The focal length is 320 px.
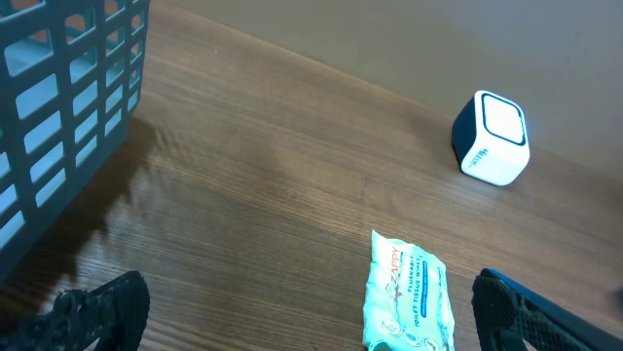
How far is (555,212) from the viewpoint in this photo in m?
0.478

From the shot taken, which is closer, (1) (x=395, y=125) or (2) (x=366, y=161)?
(2) (x=366, y=161)

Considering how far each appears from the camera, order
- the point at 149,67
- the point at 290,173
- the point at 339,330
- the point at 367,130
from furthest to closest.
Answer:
the point at 367,130 > the point at 149,67 > the point at 290,173 > the point at 339,330

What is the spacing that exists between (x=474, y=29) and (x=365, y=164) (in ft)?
1.041

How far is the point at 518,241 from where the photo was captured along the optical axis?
1.298 feet

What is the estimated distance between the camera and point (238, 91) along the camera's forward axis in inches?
16.81

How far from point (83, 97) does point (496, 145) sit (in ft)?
1.533

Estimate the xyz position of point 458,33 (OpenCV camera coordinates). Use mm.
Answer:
(241, -236, 520)

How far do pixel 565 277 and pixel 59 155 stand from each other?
1.678 ft

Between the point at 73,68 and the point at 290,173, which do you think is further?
the point at 290,173

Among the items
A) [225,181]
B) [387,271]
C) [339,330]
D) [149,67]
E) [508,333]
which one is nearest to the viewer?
[508,333]

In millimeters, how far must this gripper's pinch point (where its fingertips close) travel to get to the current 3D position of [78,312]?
57

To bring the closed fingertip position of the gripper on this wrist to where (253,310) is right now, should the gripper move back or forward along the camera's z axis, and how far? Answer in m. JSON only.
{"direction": "forward", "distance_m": 0.135}

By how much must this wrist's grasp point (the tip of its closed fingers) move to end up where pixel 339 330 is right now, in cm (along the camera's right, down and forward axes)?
(2.1, 8.4, 14.5)

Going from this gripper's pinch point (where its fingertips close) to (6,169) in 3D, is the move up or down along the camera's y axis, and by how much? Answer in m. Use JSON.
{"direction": "up", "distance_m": 0.037}

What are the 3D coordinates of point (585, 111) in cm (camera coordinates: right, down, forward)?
(50.1, -11.8, 57.3)

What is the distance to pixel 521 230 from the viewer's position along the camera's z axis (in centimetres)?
41.5

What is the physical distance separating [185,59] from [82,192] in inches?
10.12

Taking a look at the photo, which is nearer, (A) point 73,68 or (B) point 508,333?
(B) point 508,333

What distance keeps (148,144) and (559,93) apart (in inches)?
26.06

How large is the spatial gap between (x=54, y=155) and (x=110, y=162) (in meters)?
0.101

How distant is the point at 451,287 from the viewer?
12.09 inches

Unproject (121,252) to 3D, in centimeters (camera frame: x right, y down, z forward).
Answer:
(-13.9, 5.5, 22.8)

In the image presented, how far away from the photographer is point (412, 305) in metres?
0.245

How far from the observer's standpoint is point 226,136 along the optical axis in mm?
354

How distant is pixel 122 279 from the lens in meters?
0.084

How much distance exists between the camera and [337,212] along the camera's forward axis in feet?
1.076
